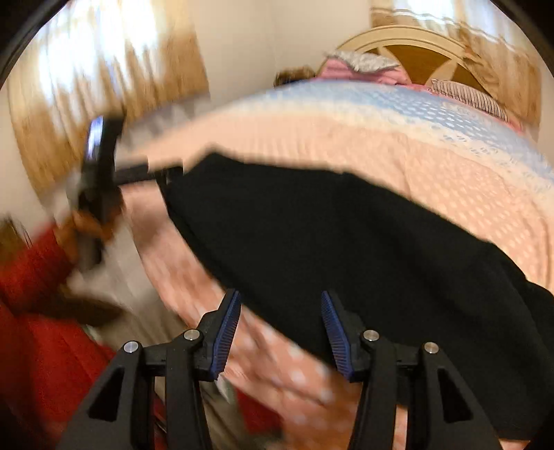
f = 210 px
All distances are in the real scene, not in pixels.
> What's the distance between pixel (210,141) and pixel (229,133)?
Approx. 5.6 cm.
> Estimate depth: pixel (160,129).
Approx. 128.9 cm.
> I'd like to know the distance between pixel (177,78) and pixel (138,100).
Approx. 33.4 cm.
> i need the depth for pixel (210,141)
Approx. 49.6 cm.
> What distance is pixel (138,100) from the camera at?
Approx. 100.0 cm.
